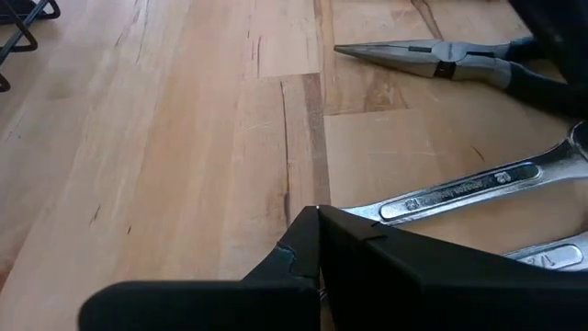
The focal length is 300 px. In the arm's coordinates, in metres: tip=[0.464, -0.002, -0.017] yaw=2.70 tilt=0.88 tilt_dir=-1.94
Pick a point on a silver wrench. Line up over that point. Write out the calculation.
Silver wrench: at (560, 165)
Going straight down, the gripper lands at: (323, 220)
Gap right in the picture ~ 0.077 m
Gap up in the picture ~ 0.010 m
Picture right, in the arm's axes = (cos(yaw), sin(yaw)) = (cos(2.70), sin(2.70)) = (-0.904, 0.427)
Picture up, in the arm's axes = (-sin(yaw), cos(yaw)) = (-0.427, -0.904)
Move = gap right * picture right + gap up * picture up = 0.077 * (-0.904, 0.427) + 0.010 * (-0.427, -0.904) = (-0.074, 0.024) m
Target = tip + move = (0.464, -0.002) + (-0.074, 0.024) = (0.390, 0.022) m
Length of the move = sqrt((-0.074)**2 + 0.024**2) = 0.078 m
Lined up before moving (within 0.02 m)? 0.078 >= 0.02, so no
